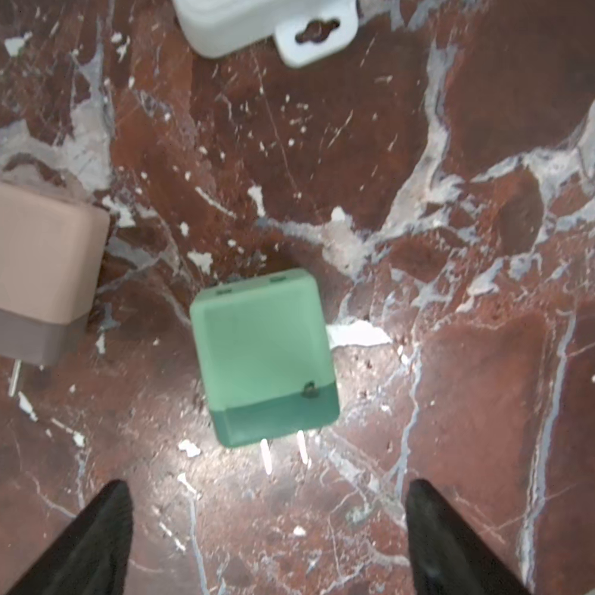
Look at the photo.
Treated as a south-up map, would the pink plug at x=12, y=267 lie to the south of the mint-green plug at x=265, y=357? Yes
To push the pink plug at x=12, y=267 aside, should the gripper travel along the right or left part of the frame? Left
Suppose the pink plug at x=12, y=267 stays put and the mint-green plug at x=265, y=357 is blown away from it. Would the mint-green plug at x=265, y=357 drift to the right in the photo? Yes
